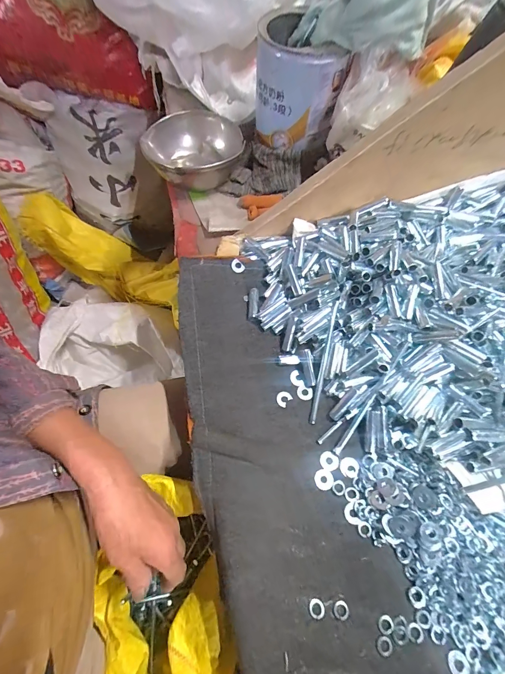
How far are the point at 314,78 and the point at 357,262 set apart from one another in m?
0.265

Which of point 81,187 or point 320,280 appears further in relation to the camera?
point 81,187

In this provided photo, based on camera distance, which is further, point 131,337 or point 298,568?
point 131,337

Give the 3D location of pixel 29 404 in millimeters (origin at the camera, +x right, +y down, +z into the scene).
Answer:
(-218, 66, 305)

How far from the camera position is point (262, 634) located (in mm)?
270

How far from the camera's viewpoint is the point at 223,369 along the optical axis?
367mm

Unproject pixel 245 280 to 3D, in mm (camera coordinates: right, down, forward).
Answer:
(-9, -76, 417)

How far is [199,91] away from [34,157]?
16.99 inches

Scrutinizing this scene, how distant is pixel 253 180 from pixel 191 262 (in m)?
0.208

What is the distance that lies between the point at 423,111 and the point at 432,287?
0.190 metres

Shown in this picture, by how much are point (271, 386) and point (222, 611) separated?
0.250m

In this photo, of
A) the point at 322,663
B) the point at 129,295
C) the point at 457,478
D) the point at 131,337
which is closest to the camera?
the point at 322,663

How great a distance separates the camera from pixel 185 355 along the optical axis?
1.198 ft

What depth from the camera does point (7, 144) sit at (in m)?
0.685

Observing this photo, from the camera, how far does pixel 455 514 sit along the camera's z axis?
291mm

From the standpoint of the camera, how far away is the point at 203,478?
0.323m

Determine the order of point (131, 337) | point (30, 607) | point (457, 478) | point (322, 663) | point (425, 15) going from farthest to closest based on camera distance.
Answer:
point (131, 337) > point (425, 15) > point (457, 478) > point (322, 663) > point (30, 607)

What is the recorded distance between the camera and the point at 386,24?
1.266ft

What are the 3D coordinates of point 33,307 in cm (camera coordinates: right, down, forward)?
(-53.6, -7.3, 76.0)

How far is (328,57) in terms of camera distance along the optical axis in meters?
0.405

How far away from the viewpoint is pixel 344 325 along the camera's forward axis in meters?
0.375

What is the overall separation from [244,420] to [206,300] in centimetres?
15.9
